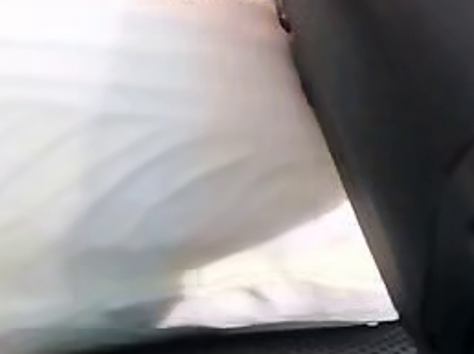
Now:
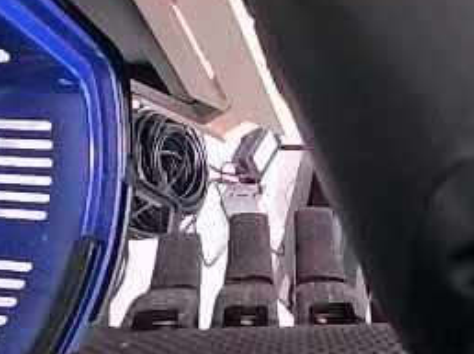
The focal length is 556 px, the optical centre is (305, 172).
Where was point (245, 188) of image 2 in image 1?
hidden
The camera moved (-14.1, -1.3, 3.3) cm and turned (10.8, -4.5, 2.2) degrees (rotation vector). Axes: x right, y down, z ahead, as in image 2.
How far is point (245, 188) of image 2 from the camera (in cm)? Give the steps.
Same point in image 1: hidden, so can't triangulate
Depth by eye ≈ 127.6 cm
